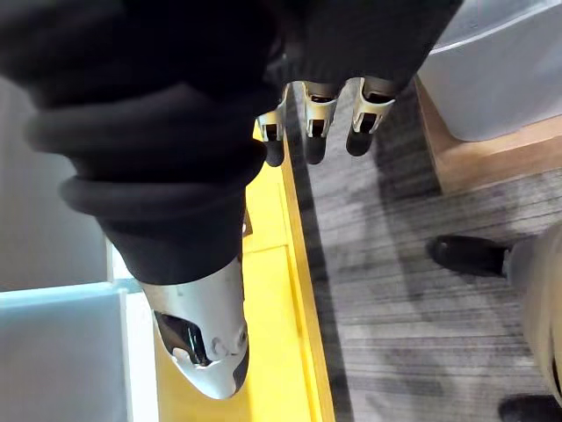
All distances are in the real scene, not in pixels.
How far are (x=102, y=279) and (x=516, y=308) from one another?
117.7 centimetres

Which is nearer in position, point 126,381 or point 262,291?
point 262,291

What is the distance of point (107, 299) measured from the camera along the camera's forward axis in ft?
3.16

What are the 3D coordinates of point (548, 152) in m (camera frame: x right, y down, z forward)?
(0.414, -0.102, 0.394)

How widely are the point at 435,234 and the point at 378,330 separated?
250 millimetres

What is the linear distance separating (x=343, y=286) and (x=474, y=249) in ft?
0.93

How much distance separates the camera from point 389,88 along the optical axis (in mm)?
110

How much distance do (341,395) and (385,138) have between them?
2.069ft

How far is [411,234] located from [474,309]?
182 millimetres

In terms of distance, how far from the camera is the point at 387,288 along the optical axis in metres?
0.61

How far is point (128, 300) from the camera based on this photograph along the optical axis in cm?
101.8

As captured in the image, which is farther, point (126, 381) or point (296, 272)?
point (126, 381)

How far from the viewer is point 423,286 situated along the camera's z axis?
56.9cm

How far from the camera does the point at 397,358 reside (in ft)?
1.91

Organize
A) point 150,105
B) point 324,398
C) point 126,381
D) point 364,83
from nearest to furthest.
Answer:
point 150,105, point 364,83, point 324,398, point 126,381

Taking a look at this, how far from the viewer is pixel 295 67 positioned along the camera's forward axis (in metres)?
0.07

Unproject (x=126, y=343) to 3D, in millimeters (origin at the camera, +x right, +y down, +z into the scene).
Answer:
(-551, 458, 984)

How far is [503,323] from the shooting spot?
491mm

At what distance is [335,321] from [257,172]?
677 millimetres

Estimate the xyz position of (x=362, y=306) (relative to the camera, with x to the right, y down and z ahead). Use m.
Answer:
(0.210, 0.206, 0.635)

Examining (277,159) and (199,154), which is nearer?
(199,154)

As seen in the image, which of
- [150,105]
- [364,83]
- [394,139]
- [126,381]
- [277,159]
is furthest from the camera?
[126,381]

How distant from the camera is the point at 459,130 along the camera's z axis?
0.32 metres
